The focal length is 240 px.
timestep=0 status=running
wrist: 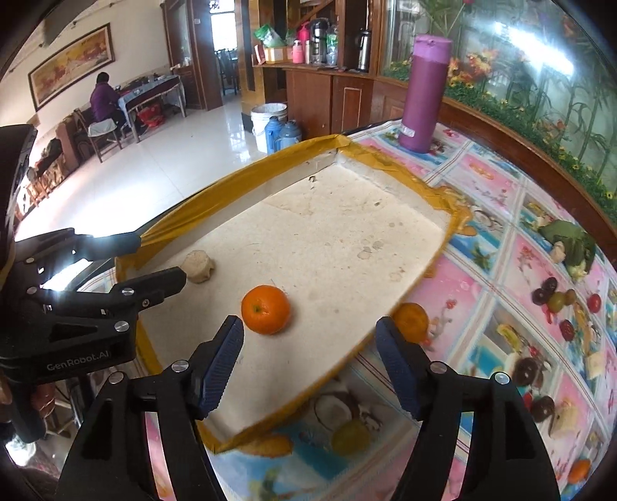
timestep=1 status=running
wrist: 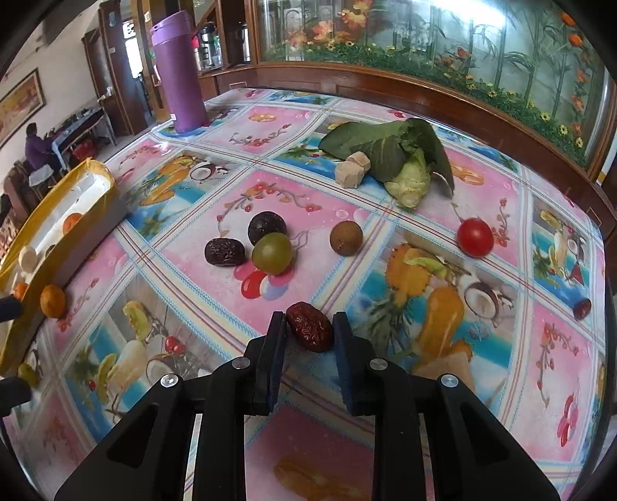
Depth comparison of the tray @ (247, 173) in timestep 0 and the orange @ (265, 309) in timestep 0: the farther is the tray.
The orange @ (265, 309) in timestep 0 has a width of 1.4 in.
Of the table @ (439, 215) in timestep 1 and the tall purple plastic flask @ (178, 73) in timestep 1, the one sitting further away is the tall purple plastic flask.
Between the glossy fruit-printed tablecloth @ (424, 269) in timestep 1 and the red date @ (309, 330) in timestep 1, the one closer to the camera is the red date.
